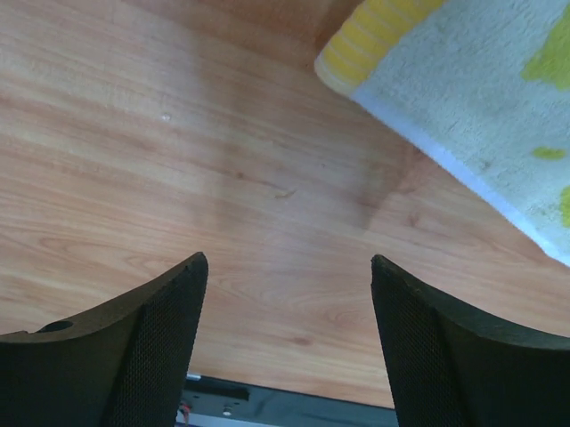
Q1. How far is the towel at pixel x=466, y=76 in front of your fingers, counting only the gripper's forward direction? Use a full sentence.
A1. Only counting the approach direction, the towel is forward of the fingertip plane by 1.4 centimeters.

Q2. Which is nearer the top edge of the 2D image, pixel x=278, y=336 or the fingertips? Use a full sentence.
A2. The fingertips are closer to the top edge than pixel x=278, y=336.

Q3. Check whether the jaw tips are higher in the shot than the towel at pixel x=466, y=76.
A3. No.

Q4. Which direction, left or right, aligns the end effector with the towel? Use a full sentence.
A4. Aligning the TCP with the towel requires a shift to the right.

